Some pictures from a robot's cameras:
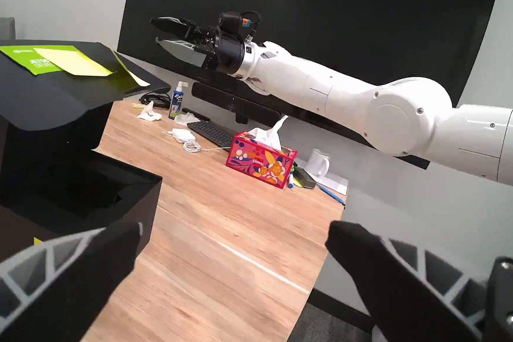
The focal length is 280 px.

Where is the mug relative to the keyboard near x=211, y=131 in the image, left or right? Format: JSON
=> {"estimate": "right"}
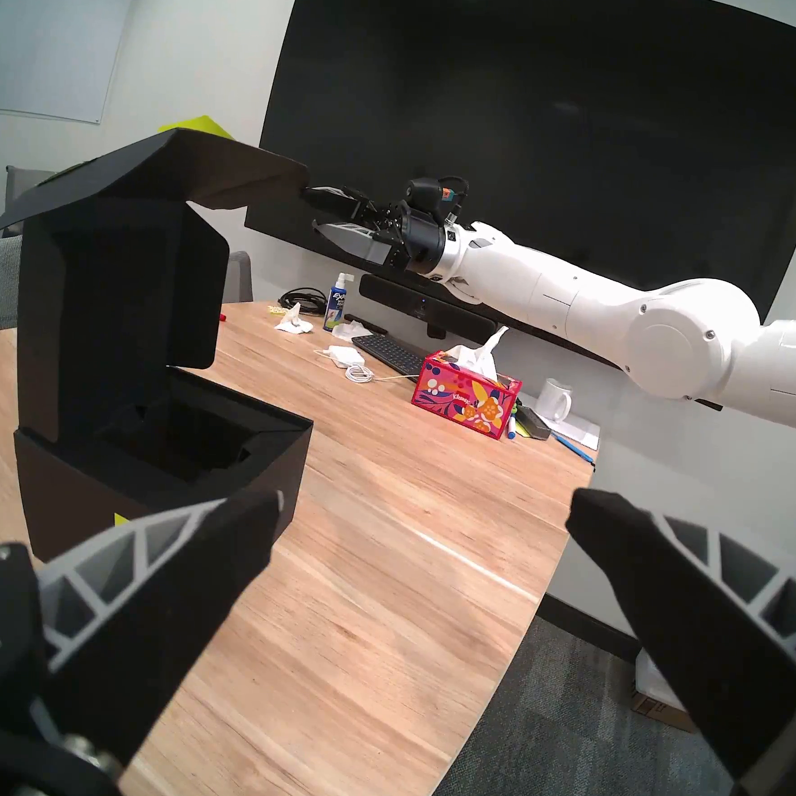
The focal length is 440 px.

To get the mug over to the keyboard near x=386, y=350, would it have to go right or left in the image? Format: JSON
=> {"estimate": "left"}
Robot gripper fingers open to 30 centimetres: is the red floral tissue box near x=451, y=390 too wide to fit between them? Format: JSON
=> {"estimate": false}
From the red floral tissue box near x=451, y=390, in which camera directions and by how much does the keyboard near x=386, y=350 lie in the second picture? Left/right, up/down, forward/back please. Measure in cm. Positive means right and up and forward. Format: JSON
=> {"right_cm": -18.2, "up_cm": 11.7, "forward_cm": 34.1}
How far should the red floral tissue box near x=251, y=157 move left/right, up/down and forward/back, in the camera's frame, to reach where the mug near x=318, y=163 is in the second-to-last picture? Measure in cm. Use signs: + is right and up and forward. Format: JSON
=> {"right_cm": 29.7, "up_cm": -3.0, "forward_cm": 18.7}
